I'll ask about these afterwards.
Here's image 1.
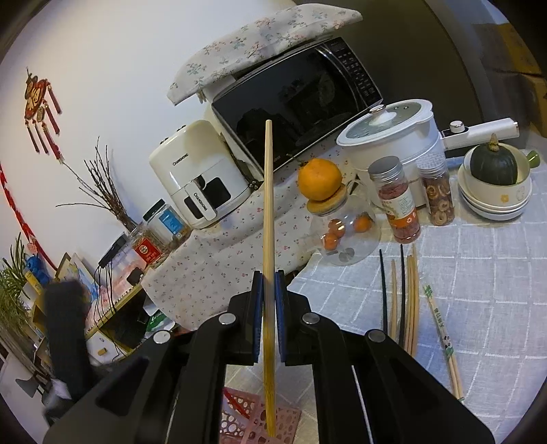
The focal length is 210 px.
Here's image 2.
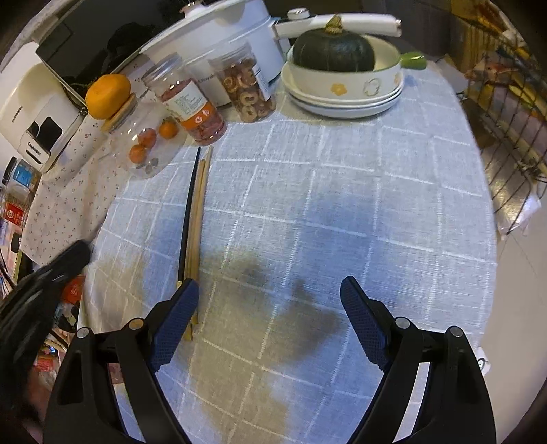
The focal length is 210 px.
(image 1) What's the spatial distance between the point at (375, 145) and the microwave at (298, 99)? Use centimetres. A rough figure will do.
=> 27
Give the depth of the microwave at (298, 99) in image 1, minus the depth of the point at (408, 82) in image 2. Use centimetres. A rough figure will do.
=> 25
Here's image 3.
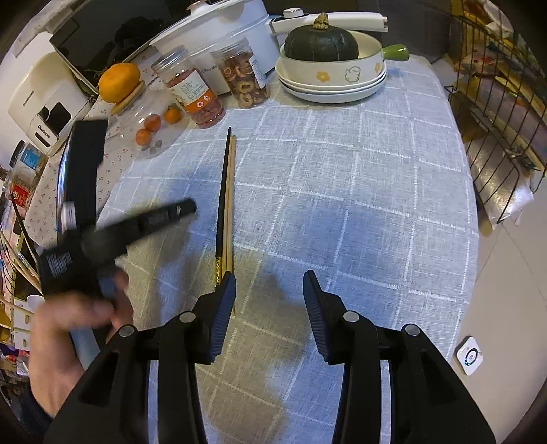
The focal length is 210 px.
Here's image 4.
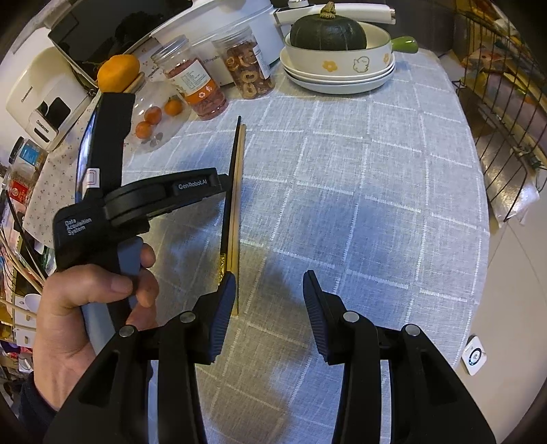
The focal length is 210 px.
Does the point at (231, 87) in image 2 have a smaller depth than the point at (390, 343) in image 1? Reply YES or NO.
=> NO
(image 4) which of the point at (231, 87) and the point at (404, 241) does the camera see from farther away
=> point at (231, 87)
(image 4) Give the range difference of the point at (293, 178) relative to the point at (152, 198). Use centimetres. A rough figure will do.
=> 12
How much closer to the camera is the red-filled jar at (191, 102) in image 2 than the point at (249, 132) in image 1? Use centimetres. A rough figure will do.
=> 26
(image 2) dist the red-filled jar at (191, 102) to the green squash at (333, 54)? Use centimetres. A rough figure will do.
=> 18
